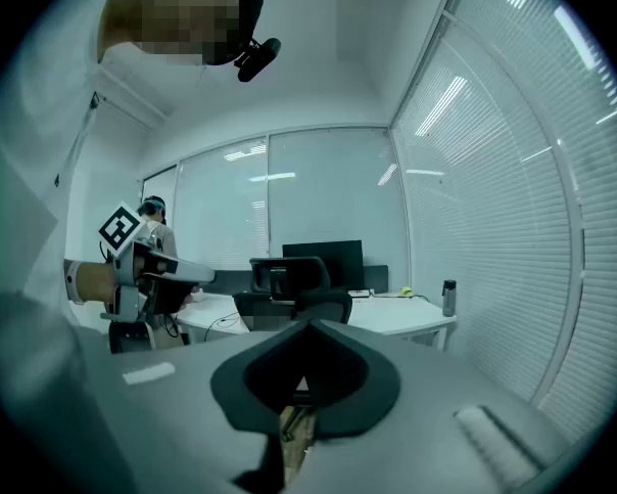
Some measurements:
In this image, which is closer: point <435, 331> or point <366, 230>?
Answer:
point <435, 331>
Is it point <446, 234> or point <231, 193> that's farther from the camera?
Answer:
point <231, 193>
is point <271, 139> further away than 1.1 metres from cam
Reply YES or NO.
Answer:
YES
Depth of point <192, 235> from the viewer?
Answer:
approximately 1.52 metres
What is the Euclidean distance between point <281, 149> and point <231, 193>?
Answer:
approximately 0.70 metres
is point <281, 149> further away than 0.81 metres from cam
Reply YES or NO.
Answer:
YES
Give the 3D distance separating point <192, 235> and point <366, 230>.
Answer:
approximately 1.85 metres
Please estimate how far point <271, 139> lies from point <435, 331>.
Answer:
approximately 2.16 metres
